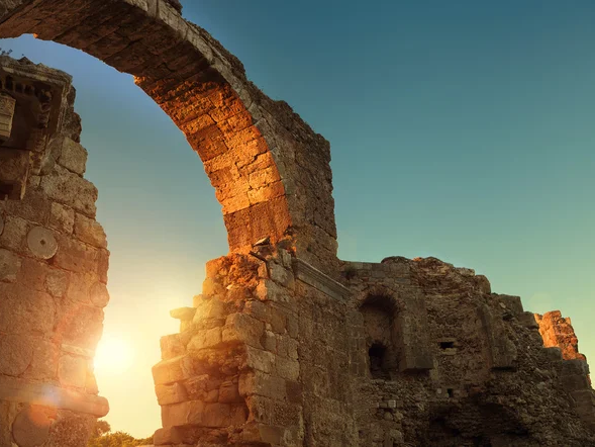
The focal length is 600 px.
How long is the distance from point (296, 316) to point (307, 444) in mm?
1378

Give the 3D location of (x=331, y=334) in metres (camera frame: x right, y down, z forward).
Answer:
(0.42, 1.35, 7.40)

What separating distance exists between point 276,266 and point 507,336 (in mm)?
4821

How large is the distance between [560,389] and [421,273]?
2981 mm

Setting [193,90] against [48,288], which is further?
[193,90]

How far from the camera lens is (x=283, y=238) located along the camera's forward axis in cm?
737

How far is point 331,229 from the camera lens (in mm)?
8243

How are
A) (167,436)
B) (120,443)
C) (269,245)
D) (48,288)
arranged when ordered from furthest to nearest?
(120,443), (269,245), (167,436), (48,288)

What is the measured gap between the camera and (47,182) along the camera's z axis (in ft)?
13.3

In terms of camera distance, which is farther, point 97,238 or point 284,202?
point 284,202

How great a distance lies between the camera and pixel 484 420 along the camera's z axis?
9.21 m

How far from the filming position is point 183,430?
19.7 ft

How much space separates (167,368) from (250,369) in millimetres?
1042

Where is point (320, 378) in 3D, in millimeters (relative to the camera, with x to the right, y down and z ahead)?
(264, 1761, 6860)

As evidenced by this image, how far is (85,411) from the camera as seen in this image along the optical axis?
12.5ft

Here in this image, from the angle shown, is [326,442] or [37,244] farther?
[326,442]

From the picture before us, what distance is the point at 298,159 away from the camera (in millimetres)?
8109

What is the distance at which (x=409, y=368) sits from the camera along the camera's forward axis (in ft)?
29.5

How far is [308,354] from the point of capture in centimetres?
681

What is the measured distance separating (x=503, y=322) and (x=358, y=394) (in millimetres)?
3039

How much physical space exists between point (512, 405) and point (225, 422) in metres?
5.20

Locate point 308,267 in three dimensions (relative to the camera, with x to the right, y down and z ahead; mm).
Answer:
(133, 526, 7231)

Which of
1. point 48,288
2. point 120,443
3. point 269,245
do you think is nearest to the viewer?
point 48,288
